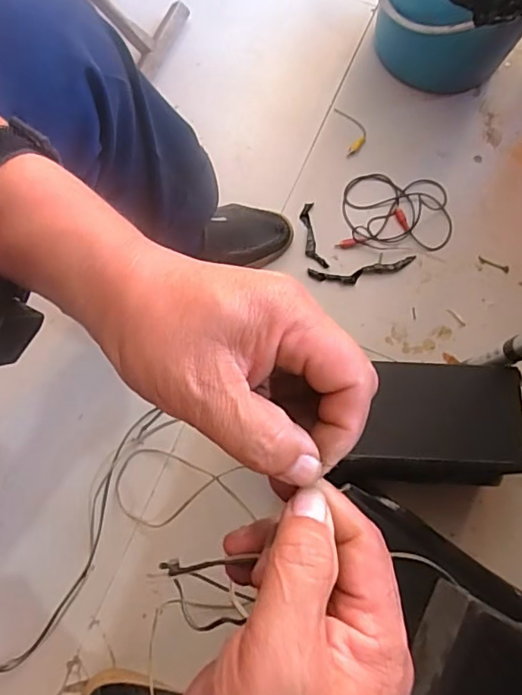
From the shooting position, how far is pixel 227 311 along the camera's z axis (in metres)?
0.21

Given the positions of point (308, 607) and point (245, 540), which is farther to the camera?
point (245, 540)

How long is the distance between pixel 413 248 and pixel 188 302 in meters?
0.63

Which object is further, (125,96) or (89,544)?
(89,544)

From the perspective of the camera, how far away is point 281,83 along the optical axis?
83.2 cm

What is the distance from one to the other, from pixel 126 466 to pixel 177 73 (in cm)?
61.1

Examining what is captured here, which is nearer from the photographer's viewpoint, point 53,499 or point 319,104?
point 53,499

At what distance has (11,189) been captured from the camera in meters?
0.22

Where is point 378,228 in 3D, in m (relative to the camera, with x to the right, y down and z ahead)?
(0.174, -0.179, 0.783)

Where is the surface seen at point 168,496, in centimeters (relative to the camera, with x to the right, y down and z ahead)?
(-11.7, 18.4, 70.0)

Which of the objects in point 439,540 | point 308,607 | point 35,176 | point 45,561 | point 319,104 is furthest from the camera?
point 319,104

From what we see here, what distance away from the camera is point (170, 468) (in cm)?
71.2

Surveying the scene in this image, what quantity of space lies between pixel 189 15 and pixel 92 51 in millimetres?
661

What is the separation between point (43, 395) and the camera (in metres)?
0.73

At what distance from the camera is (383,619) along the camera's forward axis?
21.2 centimetres

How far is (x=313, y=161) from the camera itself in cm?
80.9

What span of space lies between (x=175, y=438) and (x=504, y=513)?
0.43 m

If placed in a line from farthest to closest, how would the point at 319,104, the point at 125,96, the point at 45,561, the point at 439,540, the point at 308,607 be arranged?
the point at 319,104 > the point at 45,561 > the point at 439,540 > the point at 125,96 > the point at 308,607

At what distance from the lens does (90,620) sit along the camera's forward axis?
2.201 ft

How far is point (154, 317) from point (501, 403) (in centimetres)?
52.0

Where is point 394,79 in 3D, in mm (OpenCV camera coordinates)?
(221, -443, 840)

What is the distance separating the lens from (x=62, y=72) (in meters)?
0.30

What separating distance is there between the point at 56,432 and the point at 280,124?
0.57 m
